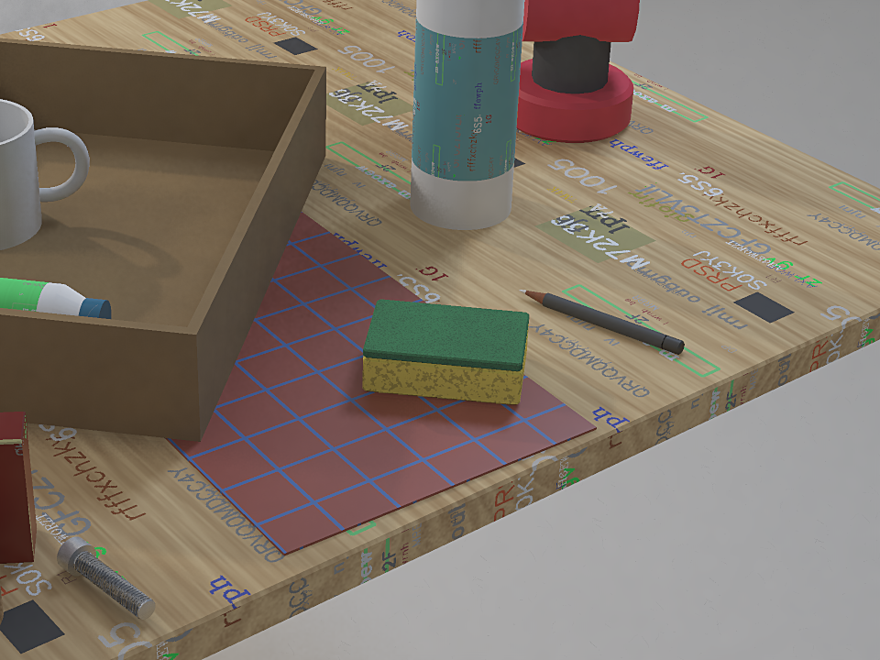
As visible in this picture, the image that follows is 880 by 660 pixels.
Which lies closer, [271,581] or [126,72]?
[271,581]

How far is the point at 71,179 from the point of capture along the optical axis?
1.293 meters

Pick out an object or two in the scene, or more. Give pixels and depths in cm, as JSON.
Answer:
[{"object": "bolt", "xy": [103, 577], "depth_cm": 95.0}, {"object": "mug", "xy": [24, 172], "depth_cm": 125.3}]

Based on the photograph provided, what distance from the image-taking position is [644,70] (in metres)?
3.630

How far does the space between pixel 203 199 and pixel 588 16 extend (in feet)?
1.101

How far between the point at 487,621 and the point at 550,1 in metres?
0.974

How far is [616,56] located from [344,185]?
7.838 feet

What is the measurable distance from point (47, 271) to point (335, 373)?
0.763 feet

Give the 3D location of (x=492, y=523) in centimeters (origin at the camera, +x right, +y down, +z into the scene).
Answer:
(6.8, 25.0, 233.2)

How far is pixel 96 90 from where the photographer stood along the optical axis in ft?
4.621

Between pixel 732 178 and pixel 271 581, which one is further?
pixel 732 178

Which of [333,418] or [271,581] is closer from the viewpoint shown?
[271,581]

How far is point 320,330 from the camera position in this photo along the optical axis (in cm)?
119.3

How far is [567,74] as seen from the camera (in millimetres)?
1449

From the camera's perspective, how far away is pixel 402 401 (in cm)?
112.4

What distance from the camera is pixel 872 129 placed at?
342.3cm

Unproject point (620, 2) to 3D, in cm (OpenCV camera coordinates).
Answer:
(14.1, -25.6, 141.0)

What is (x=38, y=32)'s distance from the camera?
161.6 cm
